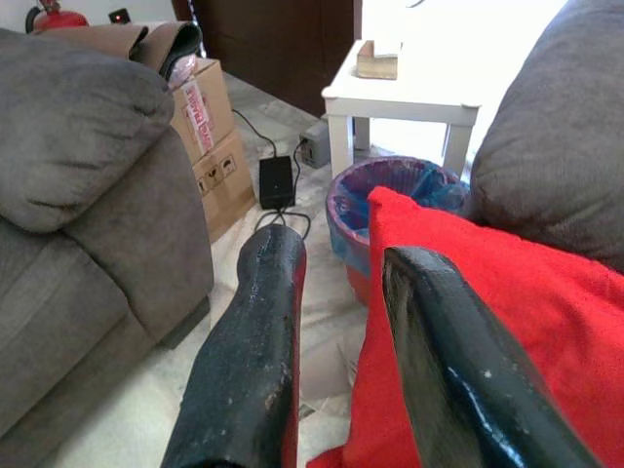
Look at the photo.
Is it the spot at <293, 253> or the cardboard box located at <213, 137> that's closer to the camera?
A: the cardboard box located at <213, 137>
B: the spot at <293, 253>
B

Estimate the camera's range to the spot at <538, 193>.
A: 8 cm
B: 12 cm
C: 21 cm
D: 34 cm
D

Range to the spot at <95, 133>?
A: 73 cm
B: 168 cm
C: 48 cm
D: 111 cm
C

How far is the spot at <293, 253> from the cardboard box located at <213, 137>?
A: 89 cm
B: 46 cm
A

